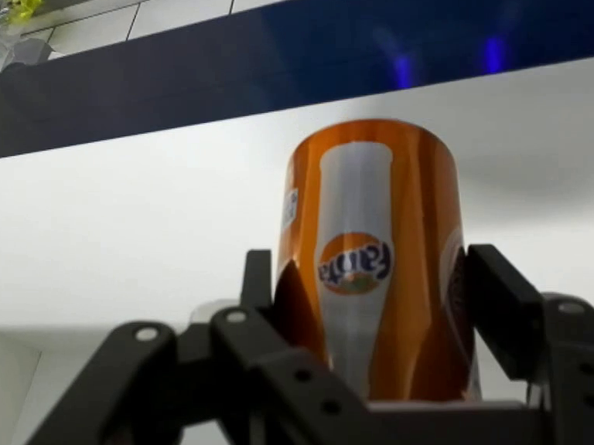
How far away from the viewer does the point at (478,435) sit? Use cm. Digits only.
9.3
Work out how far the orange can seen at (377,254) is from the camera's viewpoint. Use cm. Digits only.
13.5
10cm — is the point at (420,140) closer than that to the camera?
no
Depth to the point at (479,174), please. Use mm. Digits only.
253
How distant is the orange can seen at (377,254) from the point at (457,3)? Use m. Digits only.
0.143
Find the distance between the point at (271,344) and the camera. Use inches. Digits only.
4.5
